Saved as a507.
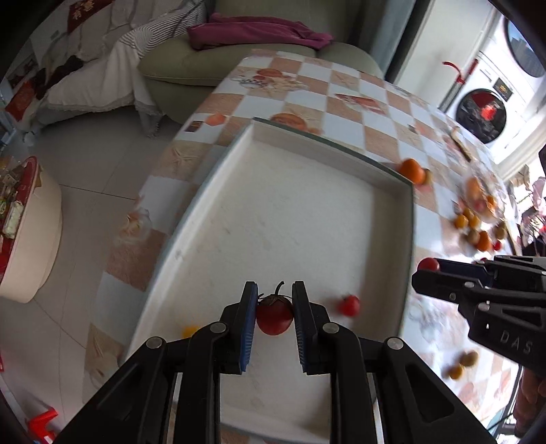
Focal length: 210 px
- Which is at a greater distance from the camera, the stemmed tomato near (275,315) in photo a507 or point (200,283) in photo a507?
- point (200,283) in photo a507
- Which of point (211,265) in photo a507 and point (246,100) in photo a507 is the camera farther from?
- point (246,100) in photo a507
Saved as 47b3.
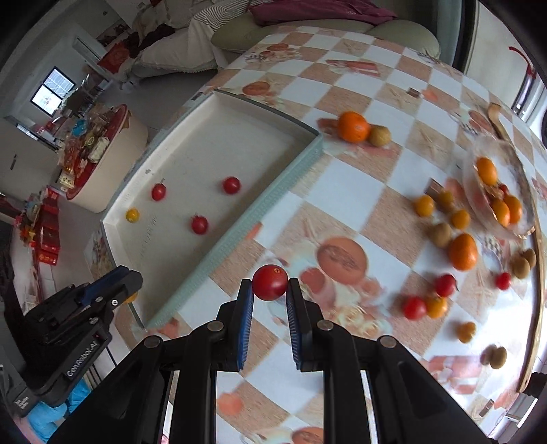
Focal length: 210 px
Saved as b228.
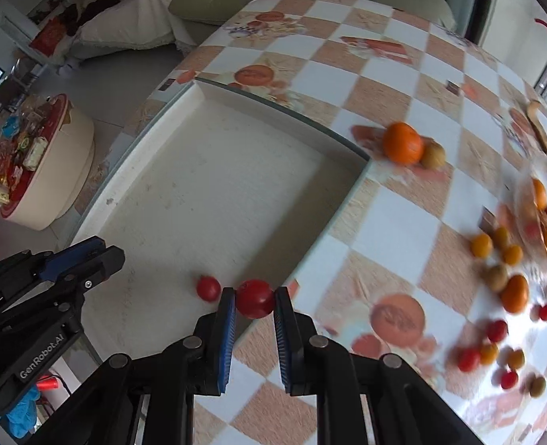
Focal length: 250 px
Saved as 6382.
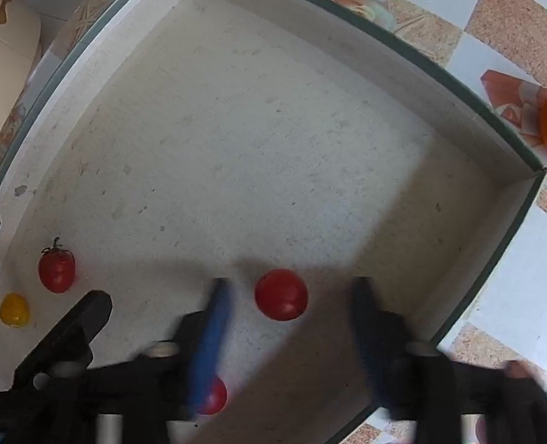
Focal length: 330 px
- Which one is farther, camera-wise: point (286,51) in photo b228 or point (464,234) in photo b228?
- point (286,51) in photo b228
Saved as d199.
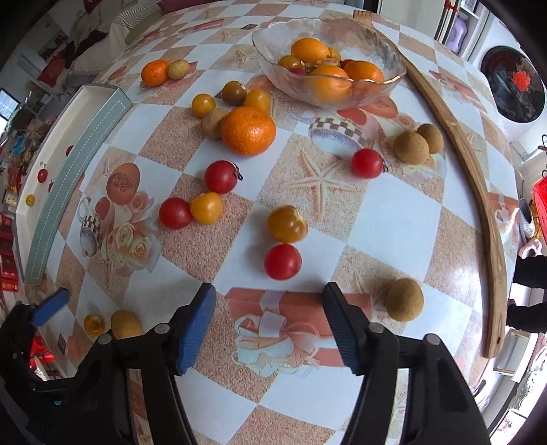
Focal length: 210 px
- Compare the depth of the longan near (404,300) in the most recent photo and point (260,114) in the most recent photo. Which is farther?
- point (260,114) in the most recent photo
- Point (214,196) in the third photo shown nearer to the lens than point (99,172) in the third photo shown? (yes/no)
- yes
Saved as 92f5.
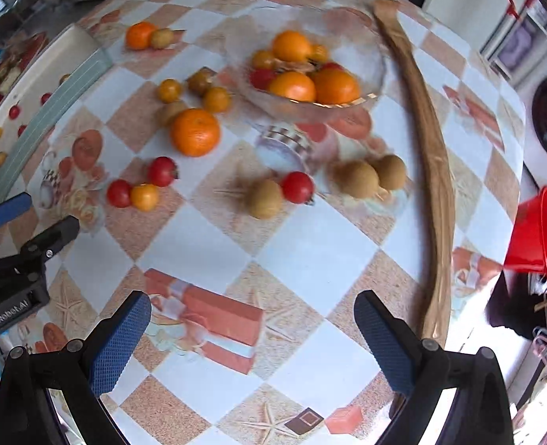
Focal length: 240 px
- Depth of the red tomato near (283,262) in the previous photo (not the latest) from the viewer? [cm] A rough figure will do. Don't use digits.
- eleven centimetres
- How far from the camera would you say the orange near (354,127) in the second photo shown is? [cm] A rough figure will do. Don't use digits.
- nineteen centimetres
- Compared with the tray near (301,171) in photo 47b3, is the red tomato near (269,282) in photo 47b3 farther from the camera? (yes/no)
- no
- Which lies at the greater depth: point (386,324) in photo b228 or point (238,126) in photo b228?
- point (238,126) in photo b228
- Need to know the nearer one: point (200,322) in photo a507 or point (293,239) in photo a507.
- point (200,322) in photo a507
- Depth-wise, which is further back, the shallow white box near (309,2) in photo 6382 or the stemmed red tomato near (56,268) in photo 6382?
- the stemmed red tomato
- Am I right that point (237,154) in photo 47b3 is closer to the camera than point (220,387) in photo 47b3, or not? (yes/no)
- no
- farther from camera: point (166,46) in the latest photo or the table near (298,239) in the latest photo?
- point (166,46) in the latest photo
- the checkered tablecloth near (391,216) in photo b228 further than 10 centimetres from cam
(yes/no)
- yes
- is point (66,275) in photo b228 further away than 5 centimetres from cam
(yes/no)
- yes
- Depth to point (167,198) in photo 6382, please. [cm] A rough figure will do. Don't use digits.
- fifteen centimetres
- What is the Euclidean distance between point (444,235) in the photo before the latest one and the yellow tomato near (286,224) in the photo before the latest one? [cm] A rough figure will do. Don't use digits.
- twelve centimetres
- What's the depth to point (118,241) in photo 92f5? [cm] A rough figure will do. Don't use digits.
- seventeen centimetres
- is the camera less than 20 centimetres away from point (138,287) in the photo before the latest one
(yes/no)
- yes
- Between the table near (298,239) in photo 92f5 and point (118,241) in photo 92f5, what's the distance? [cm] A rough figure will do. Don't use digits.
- fourteen centimetres
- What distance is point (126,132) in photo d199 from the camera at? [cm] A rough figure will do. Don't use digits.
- eighteen centimetres
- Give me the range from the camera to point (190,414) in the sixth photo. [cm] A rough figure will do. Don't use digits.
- fourteen centimetres
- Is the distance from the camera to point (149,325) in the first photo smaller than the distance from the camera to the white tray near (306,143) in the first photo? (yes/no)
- yes
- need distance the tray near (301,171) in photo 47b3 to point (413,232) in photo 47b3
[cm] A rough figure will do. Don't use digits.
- thirteen centimetres
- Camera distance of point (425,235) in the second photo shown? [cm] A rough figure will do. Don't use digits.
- seventeen centimetres
